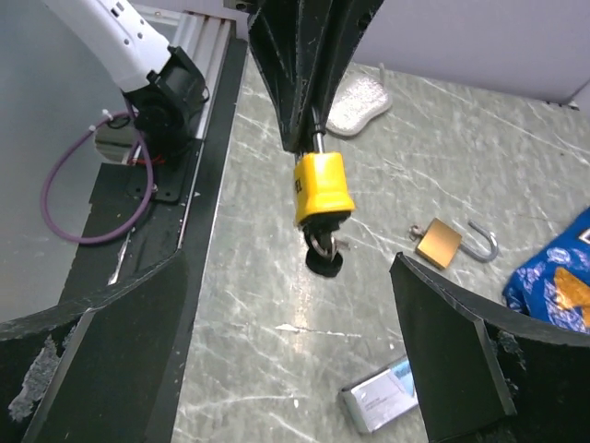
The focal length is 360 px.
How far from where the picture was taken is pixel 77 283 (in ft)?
1.427

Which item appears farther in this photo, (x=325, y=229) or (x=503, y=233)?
(x=503, y=233)

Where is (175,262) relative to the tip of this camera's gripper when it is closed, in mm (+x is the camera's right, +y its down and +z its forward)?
(-42, -2, -13)

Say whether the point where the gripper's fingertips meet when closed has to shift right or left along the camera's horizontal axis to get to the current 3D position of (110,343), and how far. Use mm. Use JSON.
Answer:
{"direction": "left", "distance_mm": 43}

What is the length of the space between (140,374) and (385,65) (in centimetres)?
75.6

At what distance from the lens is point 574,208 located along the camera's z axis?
0.635 m

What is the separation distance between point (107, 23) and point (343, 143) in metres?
0.368

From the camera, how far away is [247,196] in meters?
0.533

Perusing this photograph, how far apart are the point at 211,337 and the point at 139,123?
28.0 cm

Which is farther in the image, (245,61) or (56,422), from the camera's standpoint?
(245,61)

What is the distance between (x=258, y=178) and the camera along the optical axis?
0.549 metres

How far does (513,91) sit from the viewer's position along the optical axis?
2.557ft

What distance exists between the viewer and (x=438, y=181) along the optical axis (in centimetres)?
60.8

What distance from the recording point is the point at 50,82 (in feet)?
1.812

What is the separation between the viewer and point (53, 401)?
0.232 ft

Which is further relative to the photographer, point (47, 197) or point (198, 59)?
point (198, 59)

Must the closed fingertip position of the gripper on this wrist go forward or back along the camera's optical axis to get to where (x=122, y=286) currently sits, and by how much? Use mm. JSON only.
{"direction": "back", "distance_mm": 43}

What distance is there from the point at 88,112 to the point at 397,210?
1.623ft

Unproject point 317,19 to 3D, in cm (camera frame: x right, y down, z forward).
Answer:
(0.8, -10.2, 18.5)

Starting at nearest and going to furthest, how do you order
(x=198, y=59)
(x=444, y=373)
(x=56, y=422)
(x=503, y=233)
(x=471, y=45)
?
1. (x=56, y=422)
2. (x=444, y=373)
3. (x=503, y=233)
4. (x=198, y=59)
5. (x=471, y=45)

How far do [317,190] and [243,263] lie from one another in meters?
0.316

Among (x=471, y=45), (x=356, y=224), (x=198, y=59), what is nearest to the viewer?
(x=356, y=224)

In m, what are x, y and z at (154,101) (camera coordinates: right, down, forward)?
(-0.171, -0.137, 0.418)

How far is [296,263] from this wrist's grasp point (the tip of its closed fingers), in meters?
0.354

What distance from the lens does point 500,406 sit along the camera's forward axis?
0.068 meters

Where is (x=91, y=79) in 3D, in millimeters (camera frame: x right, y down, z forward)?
(-333, -221, 568)

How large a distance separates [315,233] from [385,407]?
0.299m
